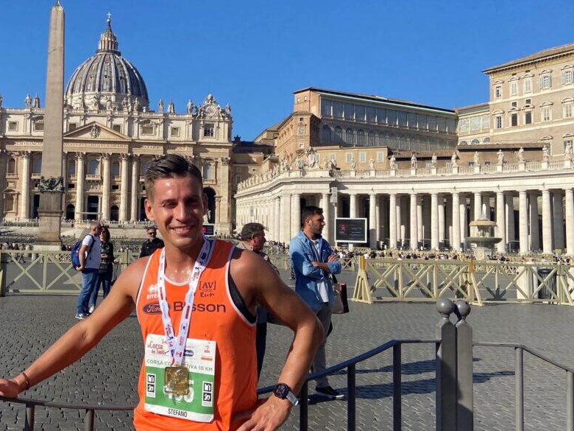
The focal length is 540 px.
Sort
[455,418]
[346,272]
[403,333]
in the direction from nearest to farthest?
1. [455,418]
2. [403,333]
3. [346,272]

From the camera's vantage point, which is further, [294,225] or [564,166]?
[294,225]

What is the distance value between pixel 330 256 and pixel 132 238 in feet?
180

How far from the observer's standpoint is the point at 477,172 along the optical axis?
3908 cm

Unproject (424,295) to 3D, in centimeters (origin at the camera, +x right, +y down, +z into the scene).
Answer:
(380, 220, 1508)

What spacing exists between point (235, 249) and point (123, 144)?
80021 millimetres

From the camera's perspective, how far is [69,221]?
6902 cm

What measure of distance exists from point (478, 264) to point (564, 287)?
2133 millimetres

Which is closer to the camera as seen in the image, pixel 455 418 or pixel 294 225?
pixel 455 418

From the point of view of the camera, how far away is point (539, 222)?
49106 millimetres

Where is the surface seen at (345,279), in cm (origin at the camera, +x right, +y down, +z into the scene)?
(228, 250, 2116)

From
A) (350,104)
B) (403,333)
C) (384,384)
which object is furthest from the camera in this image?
(350,104)

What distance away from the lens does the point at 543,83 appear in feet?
180

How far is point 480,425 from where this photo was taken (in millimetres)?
4607

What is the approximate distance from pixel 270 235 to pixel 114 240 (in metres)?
14.4

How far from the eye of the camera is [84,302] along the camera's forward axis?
949cm

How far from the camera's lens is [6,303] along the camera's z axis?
11.1 meters

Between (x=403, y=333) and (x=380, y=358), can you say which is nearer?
(x=380, y=358)

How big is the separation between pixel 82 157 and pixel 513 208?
5835 centimetres

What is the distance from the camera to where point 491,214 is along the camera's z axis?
48.2m

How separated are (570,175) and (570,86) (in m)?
22.0

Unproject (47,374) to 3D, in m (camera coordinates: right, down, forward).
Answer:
(-0.92, 0.61, 2.02)

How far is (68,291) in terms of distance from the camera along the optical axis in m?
13.3
